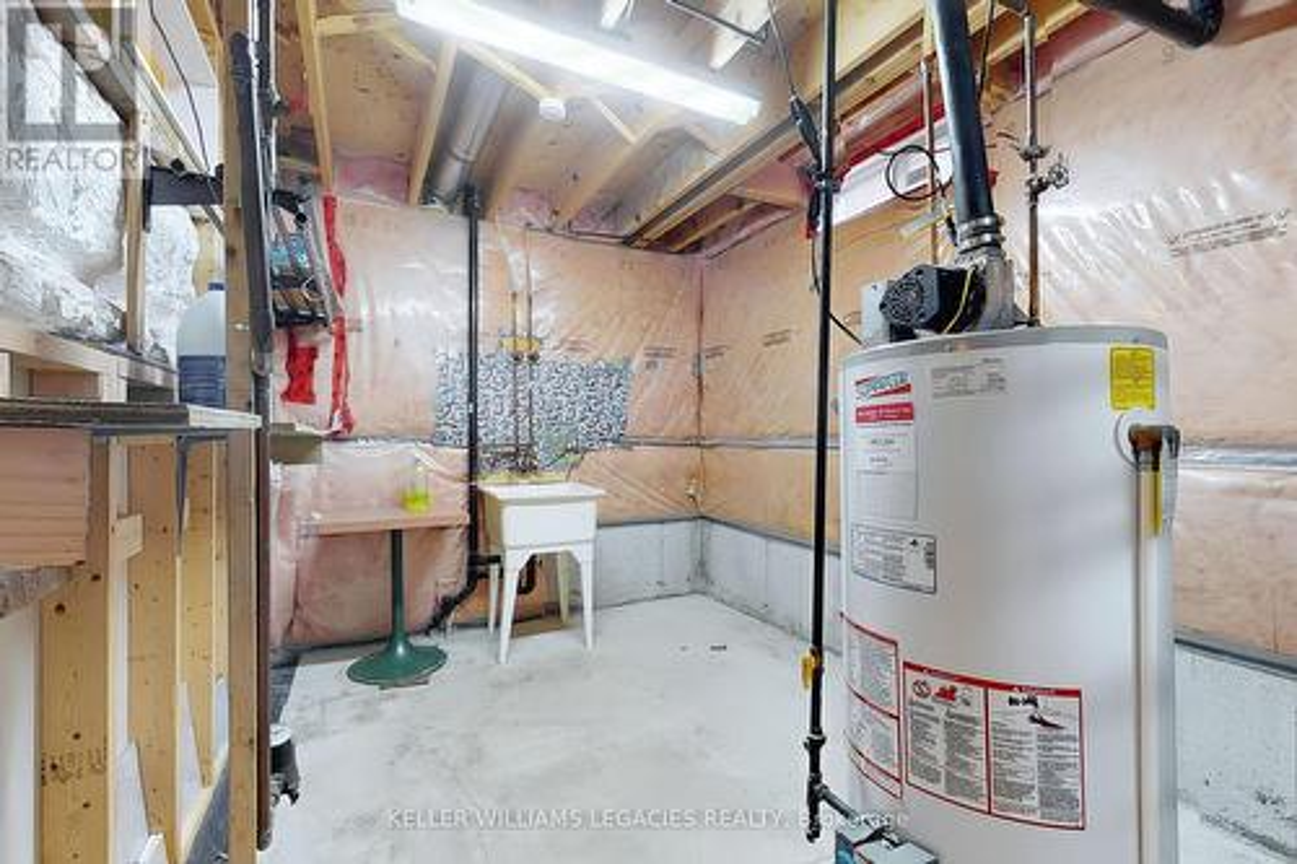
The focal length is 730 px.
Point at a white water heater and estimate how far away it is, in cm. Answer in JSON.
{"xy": [1012, 598], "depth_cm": 134.0}
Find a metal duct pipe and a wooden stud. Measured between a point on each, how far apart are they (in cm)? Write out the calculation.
Metal duct pipe: pixel (468, 133), depth ≈ 304.5 cm
Wooden stud: pixel (159, 639), depth ≈ 174.4 cm
Difference across the image ≈ 178.8 cm
Depth difference = 304.5 − 174.4 = 130.1 cm
Total distance = √(difference across the image² + depth difference²) = √(178.8² + 130.1²) = 221.1 cm
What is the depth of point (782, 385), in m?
3.776
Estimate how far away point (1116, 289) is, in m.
2.361
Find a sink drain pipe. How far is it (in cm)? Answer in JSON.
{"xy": [470, 413], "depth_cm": 374.0}
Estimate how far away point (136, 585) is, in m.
1.750
